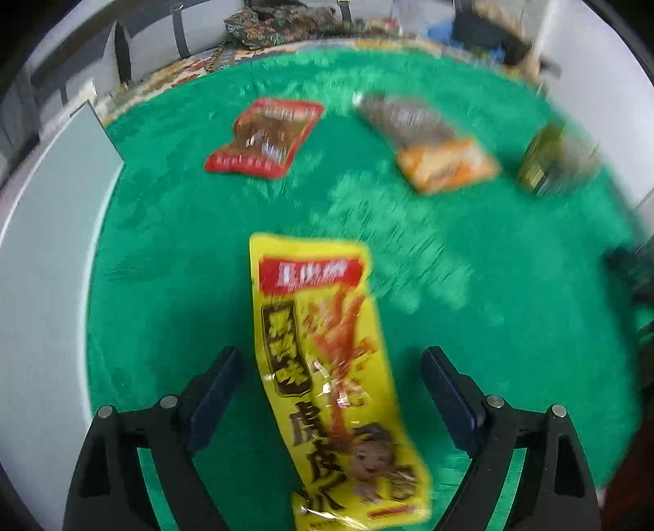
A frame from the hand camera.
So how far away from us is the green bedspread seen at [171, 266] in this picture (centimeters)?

14.2

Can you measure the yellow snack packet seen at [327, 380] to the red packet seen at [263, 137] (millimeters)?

186

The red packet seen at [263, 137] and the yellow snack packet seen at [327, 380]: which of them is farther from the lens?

red packet

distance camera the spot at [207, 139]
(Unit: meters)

0.195

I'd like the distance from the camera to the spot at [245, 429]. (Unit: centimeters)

10.7

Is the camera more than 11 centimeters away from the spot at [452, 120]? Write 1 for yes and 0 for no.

1

